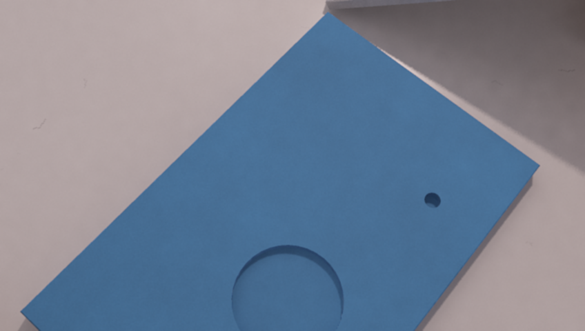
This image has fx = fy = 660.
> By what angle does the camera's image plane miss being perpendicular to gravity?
23°
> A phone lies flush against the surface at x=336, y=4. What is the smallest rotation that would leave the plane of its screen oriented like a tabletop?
89°
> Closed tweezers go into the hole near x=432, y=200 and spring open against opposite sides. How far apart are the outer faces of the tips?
0.7 centimeters
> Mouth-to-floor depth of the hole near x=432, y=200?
0.4 centimeters
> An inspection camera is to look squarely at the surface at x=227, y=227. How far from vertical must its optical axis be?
0°
